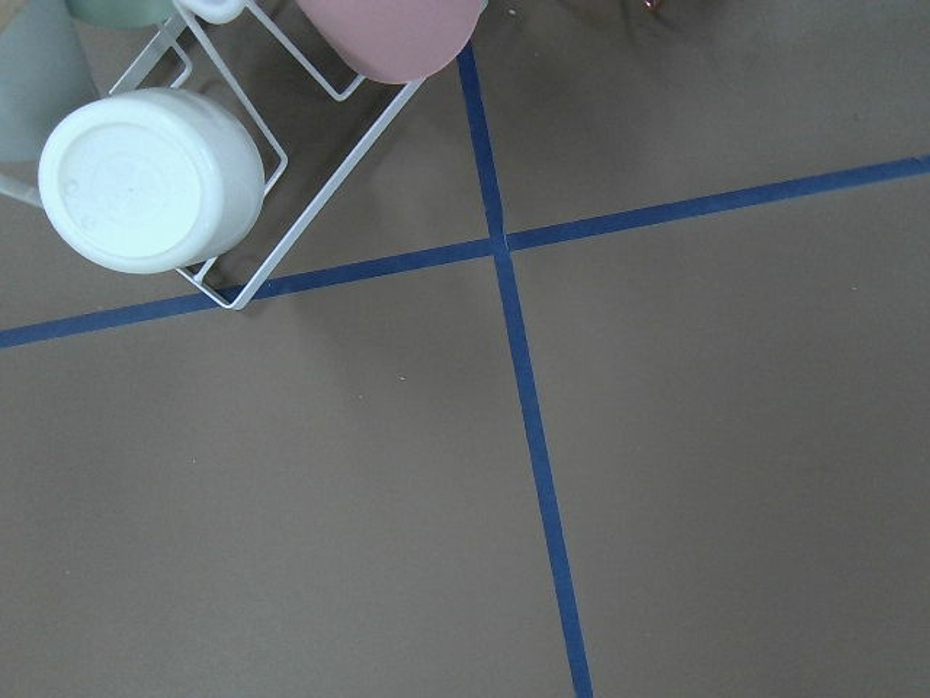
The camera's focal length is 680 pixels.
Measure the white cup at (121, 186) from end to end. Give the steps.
Real size: about 8.3 cm
Endpoints: (44, 205), (258, 155)
Size in pixels = sqrt((258 - 44)^2 + (205 - 155)^2) = 220 px
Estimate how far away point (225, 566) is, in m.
0.384
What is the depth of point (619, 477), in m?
0.376
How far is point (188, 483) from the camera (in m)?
0.384
